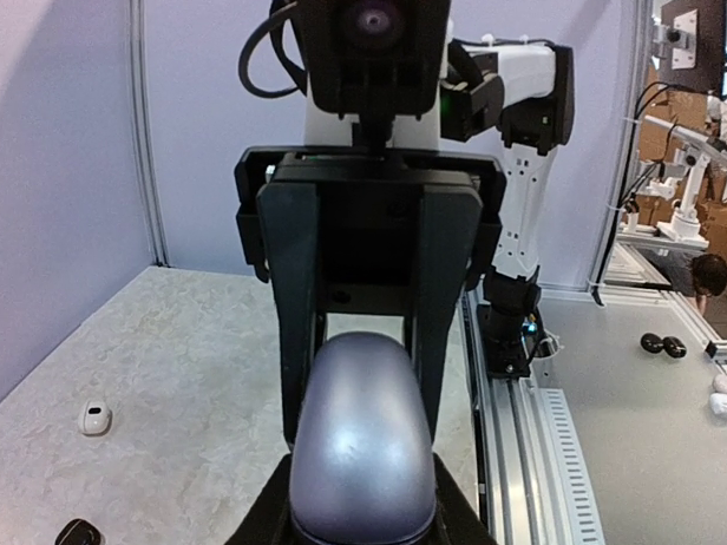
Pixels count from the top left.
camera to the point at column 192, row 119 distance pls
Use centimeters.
The depth is 76.8cm.
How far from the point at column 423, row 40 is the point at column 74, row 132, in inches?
I'd say 30.7in.
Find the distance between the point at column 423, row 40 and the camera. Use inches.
About 3.4in.
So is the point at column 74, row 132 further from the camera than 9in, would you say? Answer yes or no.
yes
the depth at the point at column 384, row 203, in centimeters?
The camera is 13.2cm from the point at column 384, row 203.
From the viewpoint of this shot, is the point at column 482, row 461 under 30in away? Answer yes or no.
yes
